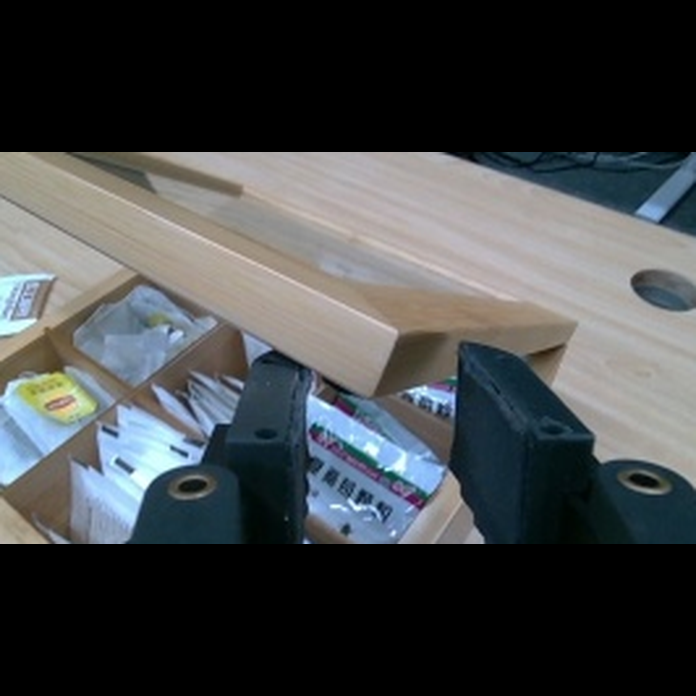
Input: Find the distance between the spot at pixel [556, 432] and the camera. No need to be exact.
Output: 3 inches
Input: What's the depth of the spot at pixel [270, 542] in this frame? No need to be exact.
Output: 3 inches
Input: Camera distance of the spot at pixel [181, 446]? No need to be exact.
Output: 9 inches
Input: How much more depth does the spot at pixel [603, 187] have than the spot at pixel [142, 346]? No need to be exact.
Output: 62 inches
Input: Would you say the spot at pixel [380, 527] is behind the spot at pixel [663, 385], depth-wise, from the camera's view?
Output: nope
